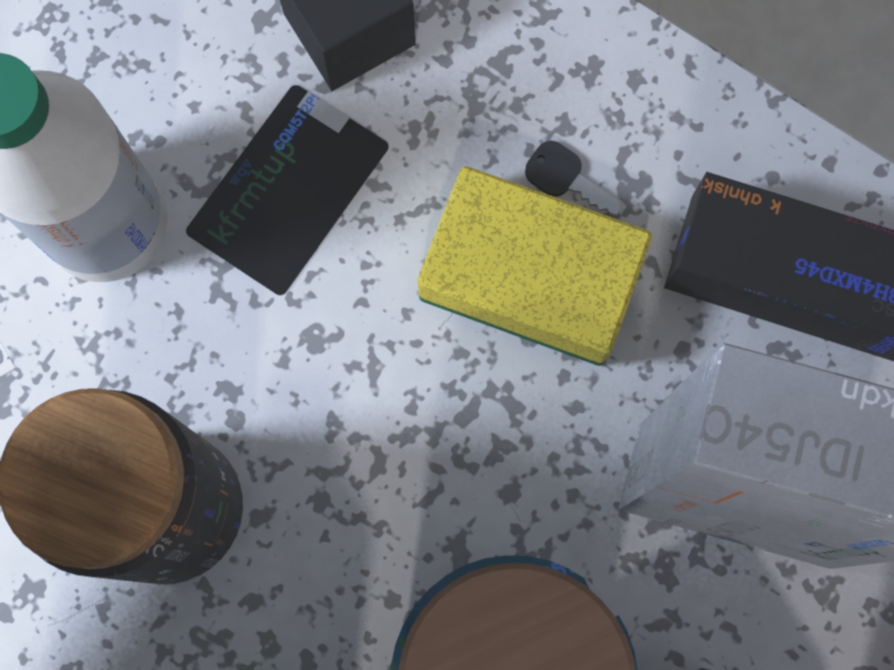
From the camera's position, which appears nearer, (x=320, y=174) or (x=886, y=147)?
(x=320, y=174)

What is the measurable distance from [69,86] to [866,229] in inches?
12.79

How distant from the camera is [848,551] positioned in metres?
0.489

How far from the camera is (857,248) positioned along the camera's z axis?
0.552 meters

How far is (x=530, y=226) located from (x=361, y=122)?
10.0cm

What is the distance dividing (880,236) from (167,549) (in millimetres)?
316

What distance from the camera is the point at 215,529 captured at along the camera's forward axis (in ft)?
1.664

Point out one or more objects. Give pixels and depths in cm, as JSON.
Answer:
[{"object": "box", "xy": [771, 460], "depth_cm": 39.1}, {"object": "sponge", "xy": [532, 265], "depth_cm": 55.4}]

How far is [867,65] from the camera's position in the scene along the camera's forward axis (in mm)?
1529

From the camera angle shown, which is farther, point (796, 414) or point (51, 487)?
point (51, 487)

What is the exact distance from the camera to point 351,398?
22.65 inches

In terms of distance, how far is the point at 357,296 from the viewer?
1.919 ft

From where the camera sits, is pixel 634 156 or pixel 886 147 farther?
pixel 886 147

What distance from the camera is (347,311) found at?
0.583m

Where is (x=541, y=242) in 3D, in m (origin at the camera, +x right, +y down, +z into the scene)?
(0.040, -0.039, 0.556)

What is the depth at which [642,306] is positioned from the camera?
0.584m

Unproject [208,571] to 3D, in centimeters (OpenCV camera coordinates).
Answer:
(-10.1, 10.0, 56.0)

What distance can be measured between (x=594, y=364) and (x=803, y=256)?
0.324ft
